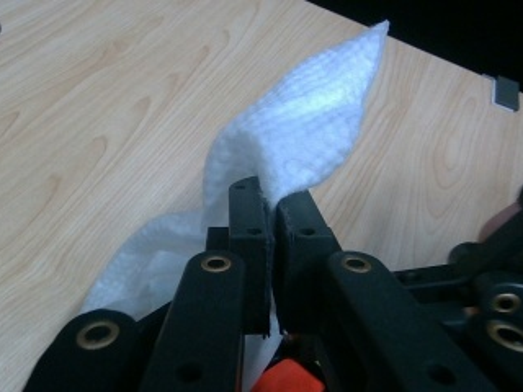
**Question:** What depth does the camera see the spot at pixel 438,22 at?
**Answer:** 16.4 inches.

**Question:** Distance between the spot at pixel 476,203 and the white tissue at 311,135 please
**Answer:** 8.5 inches.

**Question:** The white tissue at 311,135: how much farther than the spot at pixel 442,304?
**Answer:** 1.2 inches.

